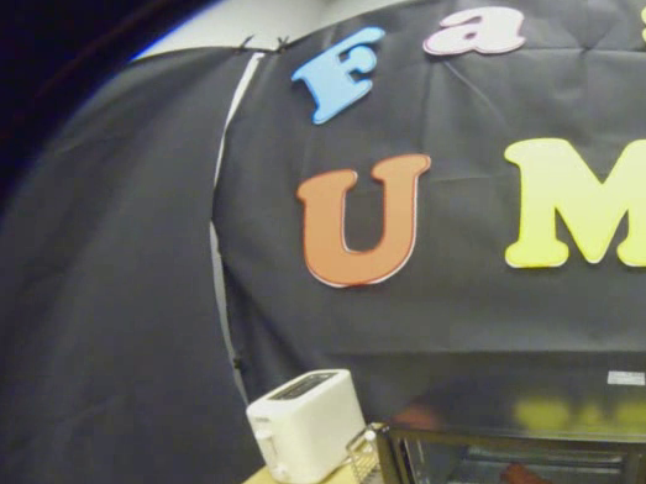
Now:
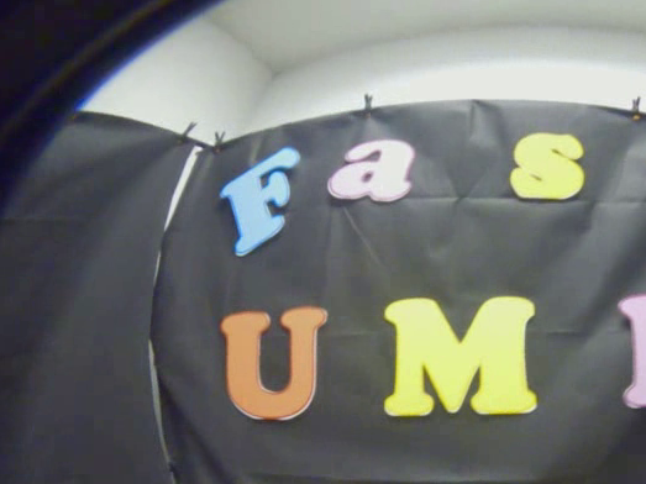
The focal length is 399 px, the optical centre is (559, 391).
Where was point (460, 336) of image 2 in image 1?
[601, 176]
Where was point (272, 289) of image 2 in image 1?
[360, 147]
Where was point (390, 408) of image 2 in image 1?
[513, 258]
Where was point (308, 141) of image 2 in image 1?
[391, 21]
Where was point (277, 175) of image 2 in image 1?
[359, 50]
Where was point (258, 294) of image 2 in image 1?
[343, 154]
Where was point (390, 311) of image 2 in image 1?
[512, 152]
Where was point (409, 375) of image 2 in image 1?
[538, 220]
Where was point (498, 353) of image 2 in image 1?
out of view
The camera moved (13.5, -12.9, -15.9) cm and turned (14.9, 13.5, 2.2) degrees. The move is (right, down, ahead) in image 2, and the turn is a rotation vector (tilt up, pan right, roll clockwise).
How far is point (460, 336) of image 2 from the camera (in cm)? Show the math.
In image 1: (601, 176)
Lens distortion: too large to triangulate
Depth by eye ≈ 89.5 cm
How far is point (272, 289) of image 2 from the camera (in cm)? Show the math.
In image 1: (360, 147)
Lens distortion: too large to triangulate
Depth by eye ≈ 78.7 cm
